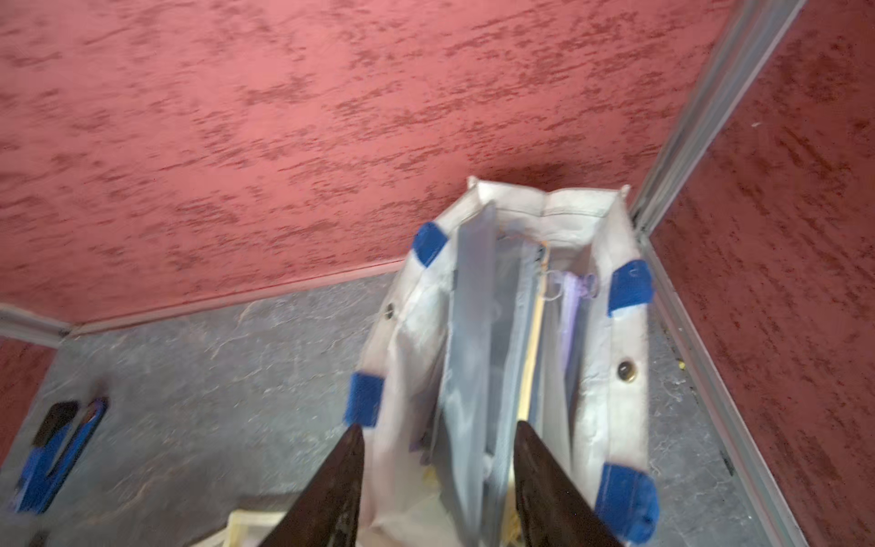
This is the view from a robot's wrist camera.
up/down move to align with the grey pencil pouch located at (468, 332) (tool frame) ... Down by 9 cm.
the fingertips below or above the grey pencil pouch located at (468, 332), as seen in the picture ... Below.
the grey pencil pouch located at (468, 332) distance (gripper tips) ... 19 cm.
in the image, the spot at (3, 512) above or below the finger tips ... Below.
